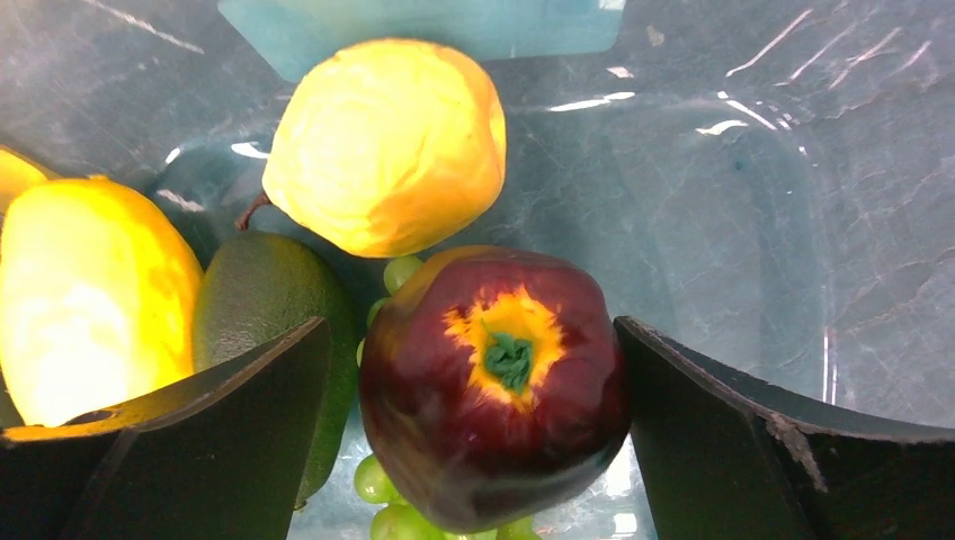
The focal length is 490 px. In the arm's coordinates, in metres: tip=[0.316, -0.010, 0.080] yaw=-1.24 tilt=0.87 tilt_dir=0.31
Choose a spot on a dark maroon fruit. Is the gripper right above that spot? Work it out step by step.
Dark maroon fruit: at (496, 383)
Spot straight below the gripper: (471, 327)
Offset right in the image ≈ 0.005 m
Offset up in the image ≈ -0.005 m
Image right, in the arm's axes = (cos(yaw), sin(yaw)) = (cos(-1.24), sin(-1.24)) = (0.325, -0.946)
Image up, in the arm's axes = (-sin(yaw), cos(yaw)) = (0.946, 0.325)
Move = offset right × image right + offset up × image up = 0.005 × (0.325, -0.946) + (-0.005) × (0.946, 0.325) = (-0.003, -0.006) m
Goal = tip + move = (0.316, -0.010) + (-0.003, -0.006) = (0.313, -0.016) m
Distance to move = √((-0.003)² + (-0.006)²) = 0.007 m
Lined up (within 0.02 m)? 0.007 < 0.02, so yes
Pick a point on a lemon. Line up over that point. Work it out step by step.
Lemon: at (389, 146)
Spot straight below the gripper: (471, 327)
Offset right in the image ≈ -0.024 m
Offset up in the image ≈ 0.054 m
Image right, in the arm's axes = (cos(yaw), sin(yaw)) = (cos(-1.24), sin(-1.24)) = (0.325, -0.946)
Image up, in the arm's axes = (-sin(yaw), cos(yaw)) = (0.946, 0.325)
Move = offset right × image right + offset up × image up = -0.024 × (0.325, -0.946) + 0.054 × (0.946, 0.325) = (0.043, 0.040) m
Goal = tip + move = (0.316, -0.010) + (0.043, 0.040) = (0.359, 0.030) m
Distance to move = √(0.043² + 0.040²) = 0.059 m
Lined up before the move (within 0.02 m)? 0.059 ≥ 0.02, so no
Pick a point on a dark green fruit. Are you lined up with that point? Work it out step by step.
Dark green fruit: at (265, 304)
Spot straight below the gripper: (471, 327)
Offset right in the image ≈ -0.069 m
Offset up in the image ≈ 0.007 m
Image right, in the arm's axes = (cos(yaw), sin(yaw)) = (cos(-1.24), sin(-1.24)) = (0.325, -0.946)
Image up, in the arm's axes = (-sin(yaw), cos(yaw)) = (0.946, 0.325)
Move = offset right × image right + offset up × image up = -0.069 × (0.325, -0.946) + 0.007 × (0.946, 0.325) = (-0.016, 0.068) m
Goal = tip + move = (0.316, -0.010) + (-0.016, 0.068) = (0.300, 0.058) m
Distance to move = √((-0.016)² + 0.068²) = 0.070 m
Lined up (within 0.02 m)? 0.070 ≥ 0.02, so no
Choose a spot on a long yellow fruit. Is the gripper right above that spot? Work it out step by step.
Long yellow fruit: at (96, 293)
Spot straight below the gripper: (471, 327)
Offset right in the image ≈ -0.124 m
Offset up in the image ≈ 0.011 m
Image right, in the arm's axes = (cos(yaw), sin(yaw)) = (cos(-1.24), sin(-1.24)) = (0.325, -0.946)
Image up, in the arm's axes = (-sin(yaw), cos(yaw)) = (0.946, 0.325)
Move = offset right × image right + offset up × image up = -0.124 × (0.325, -0.946) + 0.011 × (0.946, 0.325) = (-0.030, 0.121) m
Goal = tip + move = (0.316, -0.010) + (-0.030, 0.121) = (0.286, 0.111) m
Distance to move = √((-0.030)² + 0.121²) = 0.125 m
Lined up (within 0.02 m)? 0.125 ≥ 0.02, so no
